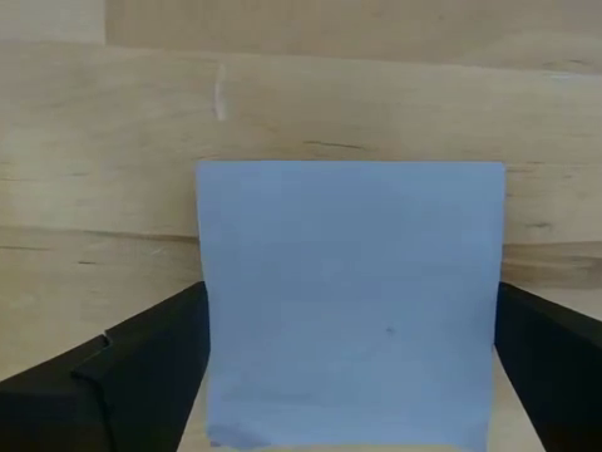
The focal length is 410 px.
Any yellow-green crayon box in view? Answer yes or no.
no

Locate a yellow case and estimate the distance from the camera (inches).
The camera can't see the yellow case from here.

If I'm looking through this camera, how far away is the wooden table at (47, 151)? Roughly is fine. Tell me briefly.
The wooden table at (47, 151) sits 4 inches from the camera.

